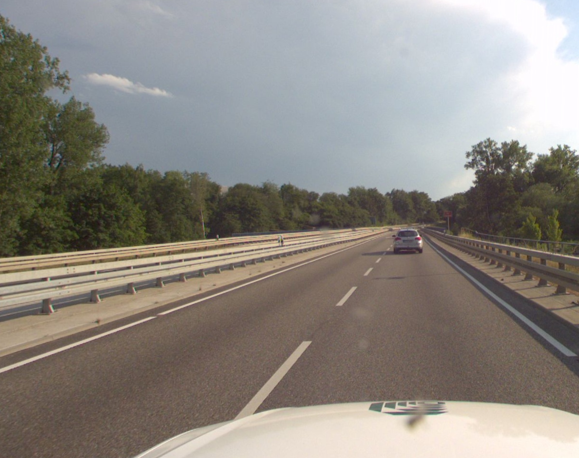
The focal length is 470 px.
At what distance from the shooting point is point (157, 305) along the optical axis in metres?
11.2

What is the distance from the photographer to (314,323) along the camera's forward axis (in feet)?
27.0

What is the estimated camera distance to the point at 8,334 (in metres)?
8.77

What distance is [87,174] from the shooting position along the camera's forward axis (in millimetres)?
79354

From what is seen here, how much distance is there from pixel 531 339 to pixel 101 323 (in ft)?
23.9

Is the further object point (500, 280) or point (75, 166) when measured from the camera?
point (75, 166)

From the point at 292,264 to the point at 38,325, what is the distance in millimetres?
13455

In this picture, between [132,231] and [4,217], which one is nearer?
[4,217]

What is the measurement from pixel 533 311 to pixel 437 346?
10.2 ft

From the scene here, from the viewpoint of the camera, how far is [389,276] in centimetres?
1555

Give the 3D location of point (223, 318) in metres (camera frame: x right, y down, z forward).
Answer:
(-1.10, 1.66, 9.30)

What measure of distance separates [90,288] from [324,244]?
26.3m

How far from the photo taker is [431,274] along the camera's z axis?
1552cm

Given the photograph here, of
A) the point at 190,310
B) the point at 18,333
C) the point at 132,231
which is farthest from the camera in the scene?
the point at 132,231

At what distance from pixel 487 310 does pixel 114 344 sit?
625cm

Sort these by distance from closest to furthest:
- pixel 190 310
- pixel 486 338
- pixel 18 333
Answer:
1. pixel 486 338
2. pixel 18 333
3. pixel 190 310

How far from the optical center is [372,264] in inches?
826

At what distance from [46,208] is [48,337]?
69.6 metres

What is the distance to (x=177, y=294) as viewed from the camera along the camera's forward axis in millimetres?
13068

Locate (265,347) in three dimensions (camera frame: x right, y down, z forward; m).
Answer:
(-0.26, 1.64, 6.82)

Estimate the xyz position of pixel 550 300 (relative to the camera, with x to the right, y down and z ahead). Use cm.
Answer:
(532, 145, 851)

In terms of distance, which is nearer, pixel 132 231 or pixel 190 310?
pixel 190 310

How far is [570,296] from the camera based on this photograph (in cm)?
858
